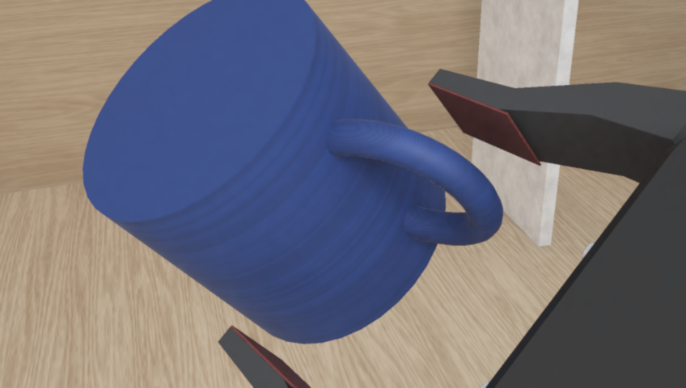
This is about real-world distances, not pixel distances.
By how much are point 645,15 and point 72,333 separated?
261.5 cm

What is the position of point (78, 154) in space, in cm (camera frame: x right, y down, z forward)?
(-90.0, -13.3, 280.1)

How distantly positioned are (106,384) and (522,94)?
179.0cm

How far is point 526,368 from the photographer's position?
14.8 cm

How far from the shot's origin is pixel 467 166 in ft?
0.69

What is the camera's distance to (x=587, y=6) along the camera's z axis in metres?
3.30

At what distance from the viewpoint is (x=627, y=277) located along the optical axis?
0.15 m

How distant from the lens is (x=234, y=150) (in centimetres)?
21.2

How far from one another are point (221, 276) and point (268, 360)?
4.0 centimetres

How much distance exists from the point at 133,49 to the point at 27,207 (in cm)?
61.7

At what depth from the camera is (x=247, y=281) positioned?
23.8 centimetres

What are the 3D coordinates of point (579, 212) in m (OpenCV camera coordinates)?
(0.747, 0.060, 2.603)

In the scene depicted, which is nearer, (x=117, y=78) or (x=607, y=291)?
(x=607, y=291)

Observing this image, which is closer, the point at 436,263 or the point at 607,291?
the point at 607,291

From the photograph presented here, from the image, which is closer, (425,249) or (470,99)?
(470,99)

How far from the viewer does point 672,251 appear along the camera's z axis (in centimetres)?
14.5

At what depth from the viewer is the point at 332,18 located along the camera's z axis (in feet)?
9.63
